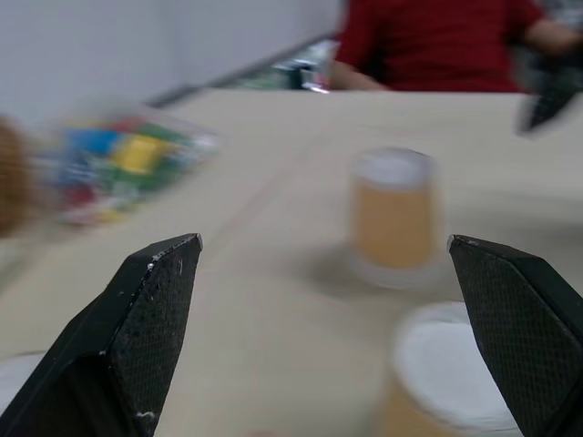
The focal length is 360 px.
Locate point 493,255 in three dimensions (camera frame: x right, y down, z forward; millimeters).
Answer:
(46, 8, 82)

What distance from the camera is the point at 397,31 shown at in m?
0.946

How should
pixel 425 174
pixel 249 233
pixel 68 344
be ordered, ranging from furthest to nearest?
1. pixel 249 233
2. pixel 425 174
3. pixel 68 344

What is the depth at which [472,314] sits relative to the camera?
0.091m

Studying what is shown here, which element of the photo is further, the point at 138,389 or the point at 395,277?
the point at 395,277

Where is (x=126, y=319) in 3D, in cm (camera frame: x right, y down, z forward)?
(-2.8, 1.7, 6.1)

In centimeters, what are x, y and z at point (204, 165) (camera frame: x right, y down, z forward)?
(-11.9, -7.5, 49.3)

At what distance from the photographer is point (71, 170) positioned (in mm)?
414

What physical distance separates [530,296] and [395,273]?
0.196 metres

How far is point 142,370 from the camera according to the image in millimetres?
65

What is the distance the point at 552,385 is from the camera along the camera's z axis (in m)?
0.062

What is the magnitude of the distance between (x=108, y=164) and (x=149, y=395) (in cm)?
38.7

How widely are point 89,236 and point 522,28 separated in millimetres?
1148

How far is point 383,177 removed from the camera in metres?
0.239

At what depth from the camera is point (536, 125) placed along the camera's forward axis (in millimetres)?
217

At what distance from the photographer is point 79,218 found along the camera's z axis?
1.271ft

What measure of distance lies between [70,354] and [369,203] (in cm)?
21.2

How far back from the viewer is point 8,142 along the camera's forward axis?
12.01 inches

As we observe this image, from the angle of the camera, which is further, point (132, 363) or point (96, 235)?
point (96, 235)

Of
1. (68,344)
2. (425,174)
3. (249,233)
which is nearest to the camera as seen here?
(68,344)

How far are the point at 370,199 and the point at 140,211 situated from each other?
0.283m

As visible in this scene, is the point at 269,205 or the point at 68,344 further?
the point at 269,205
